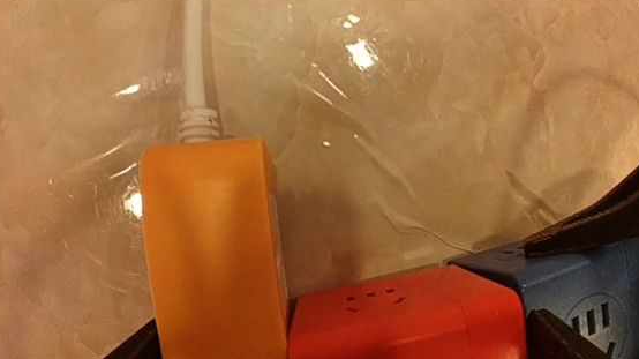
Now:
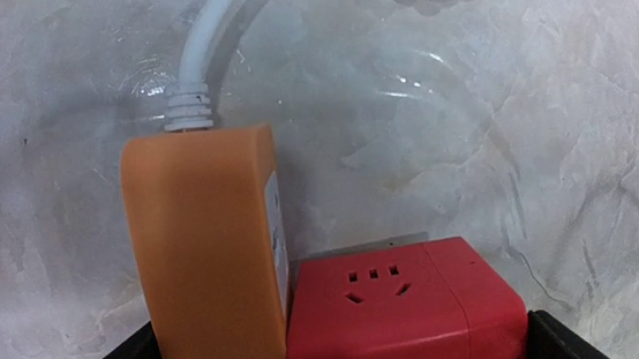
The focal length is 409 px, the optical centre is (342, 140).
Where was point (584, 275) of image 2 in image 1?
[529, 212]
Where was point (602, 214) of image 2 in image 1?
[522, 131]
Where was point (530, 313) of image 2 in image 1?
on the gripper
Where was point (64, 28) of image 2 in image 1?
out of view
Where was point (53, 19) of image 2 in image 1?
out of view
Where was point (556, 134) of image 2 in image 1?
[406, 68]
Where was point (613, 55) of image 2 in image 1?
out of view
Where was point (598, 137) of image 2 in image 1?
[473, 48]
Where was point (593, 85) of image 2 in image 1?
out of view
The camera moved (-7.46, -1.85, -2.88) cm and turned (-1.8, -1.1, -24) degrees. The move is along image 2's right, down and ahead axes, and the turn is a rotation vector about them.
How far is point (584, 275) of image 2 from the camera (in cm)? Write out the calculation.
Same point in image 1: (529, 212)
Lens distortion: too large to triangulate
Estimated depth ≈ 21.0 cm
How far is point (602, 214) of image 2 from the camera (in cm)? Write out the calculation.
Same point in image 1: (522, 131)
Lens distortion: too large to triangulate
Estimated depth ≈ 21.6 cm
